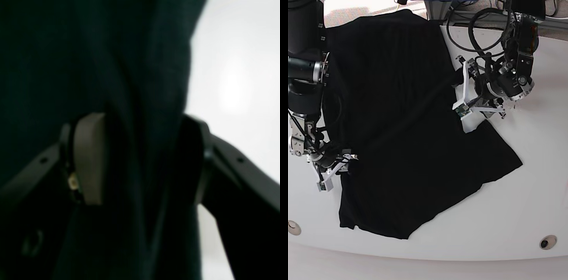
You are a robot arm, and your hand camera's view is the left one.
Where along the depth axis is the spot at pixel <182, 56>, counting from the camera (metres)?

0.107 m.

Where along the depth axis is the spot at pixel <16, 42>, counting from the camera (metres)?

0.135 m.

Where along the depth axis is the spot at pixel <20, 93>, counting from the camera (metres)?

0.133 m.

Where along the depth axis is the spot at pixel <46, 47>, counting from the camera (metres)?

0.132 m.

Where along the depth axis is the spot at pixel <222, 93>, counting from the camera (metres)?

0.114 m.

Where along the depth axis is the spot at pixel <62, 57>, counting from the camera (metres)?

0.130 m.

